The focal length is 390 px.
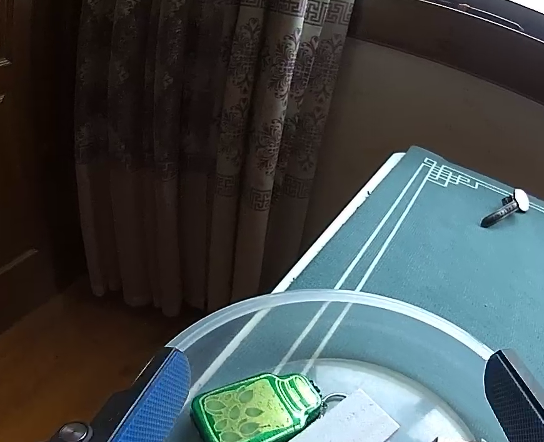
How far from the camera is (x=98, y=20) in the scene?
2.269ft

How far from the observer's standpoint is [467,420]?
0.19 meters

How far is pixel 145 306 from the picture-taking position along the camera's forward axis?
1163 mm

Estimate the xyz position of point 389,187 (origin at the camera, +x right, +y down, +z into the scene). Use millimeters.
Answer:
(138, -41, 436)

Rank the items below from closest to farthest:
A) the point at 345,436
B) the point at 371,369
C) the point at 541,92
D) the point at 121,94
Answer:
1. the point at 345,436
2. the point at 371,369
3. the point at 541,92
4. the point at 121,94

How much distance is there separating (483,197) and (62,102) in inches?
39.59

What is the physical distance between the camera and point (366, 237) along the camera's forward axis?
1.133ft

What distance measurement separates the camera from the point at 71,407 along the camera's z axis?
84.8 cm

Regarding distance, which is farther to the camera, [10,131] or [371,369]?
[10,131]

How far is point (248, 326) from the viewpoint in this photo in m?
0.22

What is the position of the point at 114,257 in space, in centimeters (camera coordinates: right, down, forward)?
(-45.9, 10.0, 104.1)

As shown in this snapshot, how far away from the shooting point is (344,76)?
762 mm

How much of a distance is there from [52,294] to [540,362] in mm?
1307

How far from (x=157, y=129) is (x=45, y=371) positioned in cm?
75.5

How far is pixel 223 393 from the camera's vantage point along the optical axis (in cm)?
18.1

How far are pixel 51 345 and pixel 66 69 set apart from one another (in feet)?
2.56

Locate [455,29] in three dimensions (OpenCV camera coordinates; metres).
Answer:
(0.328, -0.369, 0.598)

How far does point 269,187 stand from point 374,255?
1.674 ft

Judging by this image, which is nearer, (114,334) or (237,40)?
(237,40)

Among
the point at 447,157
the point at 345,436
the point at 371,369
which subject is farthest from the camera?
the point at 447,157

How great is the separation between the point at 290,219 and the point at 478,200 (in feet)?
1.72

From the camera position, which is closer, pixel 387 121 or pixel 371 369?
pixel 371 369

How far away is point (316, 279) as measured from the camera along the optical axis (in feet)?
0.95
